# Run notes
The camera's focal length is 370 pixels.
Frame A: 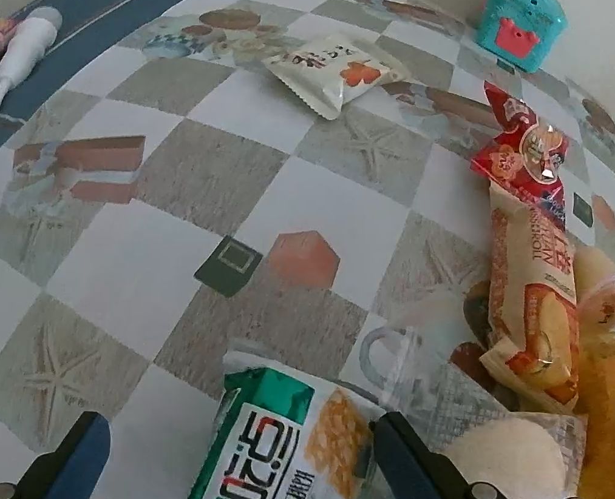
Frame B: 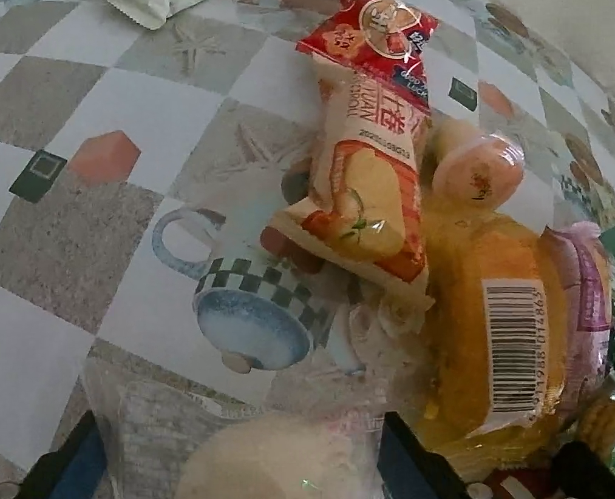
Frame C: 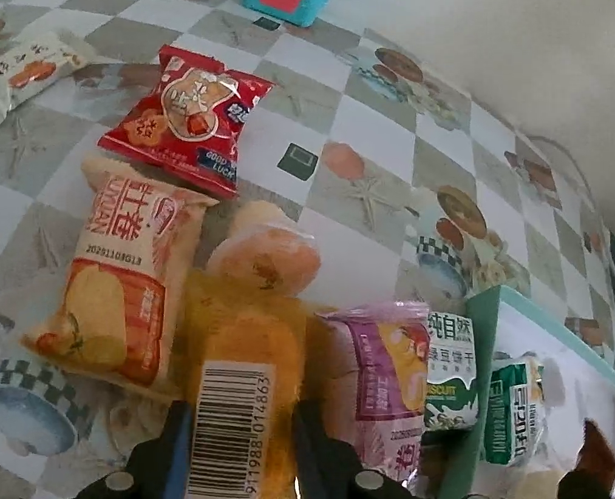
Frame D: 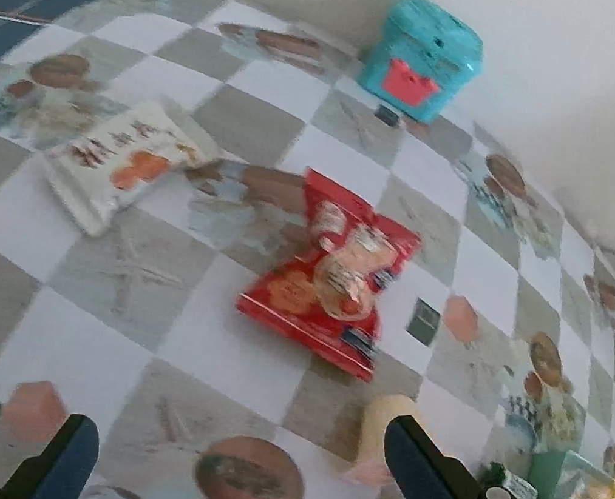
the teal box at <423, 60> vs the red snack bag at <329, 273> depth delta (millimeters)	92
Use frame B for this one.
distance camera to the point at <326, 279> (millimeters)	144
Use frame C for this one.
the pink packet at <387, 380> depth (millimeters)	127
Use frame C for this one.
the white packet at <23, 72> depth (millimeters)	160
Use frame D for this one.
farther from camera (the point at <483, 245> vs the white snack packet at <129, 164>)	point at <483, 245>
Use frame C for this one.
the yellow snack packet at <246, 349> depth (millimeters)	122
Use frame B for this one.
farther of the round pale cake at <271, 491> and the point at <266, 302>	point at <266, 302>
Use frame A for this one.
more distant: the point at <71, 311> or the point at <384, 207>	point at <384, 207>
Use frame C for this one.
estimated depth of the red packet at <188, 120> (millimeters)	168
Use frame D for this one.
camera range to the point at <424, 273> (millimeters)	227
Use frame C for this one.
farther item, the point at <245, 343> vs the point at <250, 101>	point at <250, 101>
